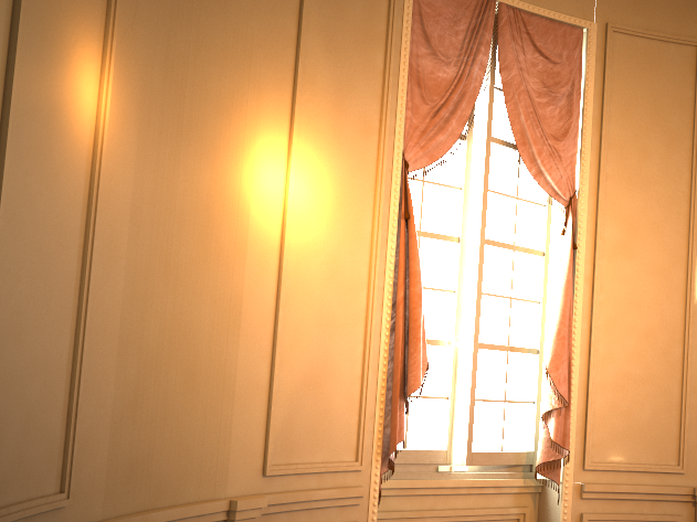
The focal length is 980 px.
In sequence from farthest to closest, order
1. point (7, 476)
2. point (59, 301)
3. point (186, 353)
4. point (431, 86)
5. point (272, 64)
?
point (431, 86) → point (272, 64) → point (186, 353) → point (59, 301) → point (7, 476)

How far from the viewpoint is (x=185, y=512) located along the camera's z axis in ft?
13.2

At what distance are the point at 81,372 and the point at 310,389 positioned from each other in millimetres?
1631

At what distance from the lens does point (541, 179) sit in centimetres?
591

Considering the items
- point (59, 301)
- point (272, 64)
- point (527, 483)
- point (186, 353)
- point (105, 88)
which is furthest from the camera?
point (527, 483)

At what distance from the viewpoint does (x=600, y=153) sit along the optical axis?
603cm

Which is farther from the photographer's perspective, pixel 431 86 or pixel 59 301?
pixel 431 86

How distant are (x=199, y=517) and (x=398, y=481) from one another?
5.24ft

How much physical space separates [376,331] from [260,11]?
1704 mm

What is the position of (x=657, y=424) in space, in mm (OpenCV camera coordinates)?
(1935, 1026, 5937)

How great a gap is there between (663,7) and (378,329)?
296 centimetres

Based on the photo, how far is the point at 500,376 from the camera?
19.1 ft

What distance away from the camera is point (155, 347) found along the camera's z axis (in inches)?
153

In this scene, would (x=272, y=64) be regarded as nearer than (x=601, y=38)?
Yes

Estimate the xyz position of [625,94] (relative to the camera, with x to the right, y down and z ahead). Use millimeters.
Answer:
(1762, -1067, 6124)

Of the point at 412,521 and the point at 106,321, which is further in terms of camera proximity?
the point at 412,521

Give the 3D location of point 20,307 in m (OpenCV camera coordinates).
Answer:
(-0.94, 0.14, 2.99)

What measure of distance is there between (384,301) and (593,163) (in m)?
1.77

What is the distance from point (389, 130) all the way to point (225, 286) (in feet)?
4.79

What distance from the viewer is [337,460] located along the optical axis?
4945 mm

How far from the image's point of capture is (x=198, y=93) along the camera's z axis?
13.6 feet

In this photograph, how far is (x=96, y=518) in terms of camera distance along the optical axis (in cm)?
354

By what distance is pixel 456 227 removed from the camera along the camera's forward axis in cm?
582
